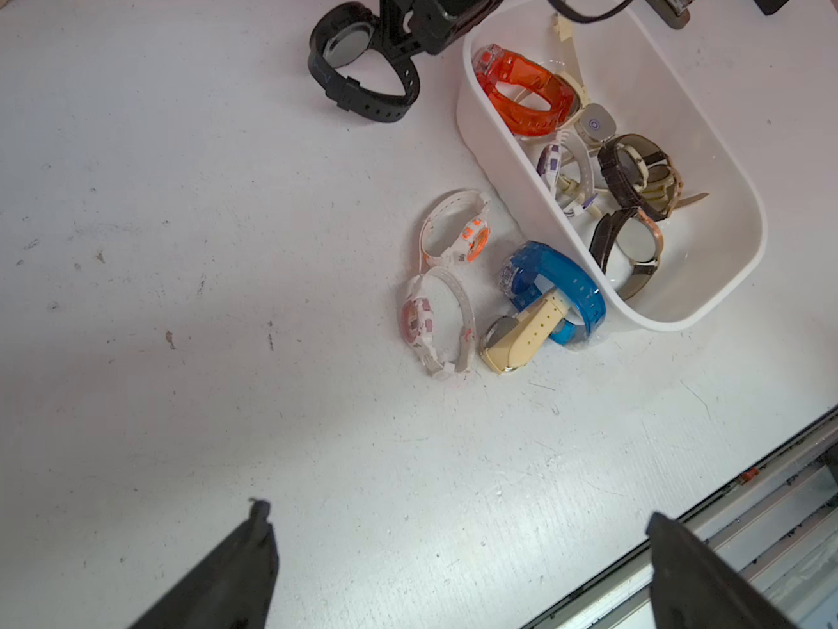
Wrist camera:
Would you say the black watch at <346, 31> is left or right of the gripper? left
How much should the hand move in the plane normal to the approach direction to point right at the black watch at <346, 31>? left: 7.2 cm; up: 10.9 cm
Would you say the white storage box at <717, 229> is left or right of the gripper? right
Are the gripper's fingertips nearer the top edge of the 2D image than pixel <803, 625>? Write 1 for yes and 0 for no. 1
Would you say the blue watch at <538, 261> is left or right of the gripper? right
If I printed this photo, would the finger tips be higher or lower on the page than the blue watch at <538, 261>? lower
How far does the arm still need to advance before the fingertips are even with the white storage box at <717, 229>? 29.0 cm
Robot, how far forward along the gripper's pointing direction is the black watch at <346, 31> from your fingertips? 26.4 cm
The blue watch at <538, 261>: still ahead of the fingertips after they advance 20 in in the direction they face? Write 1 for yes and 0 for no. 0
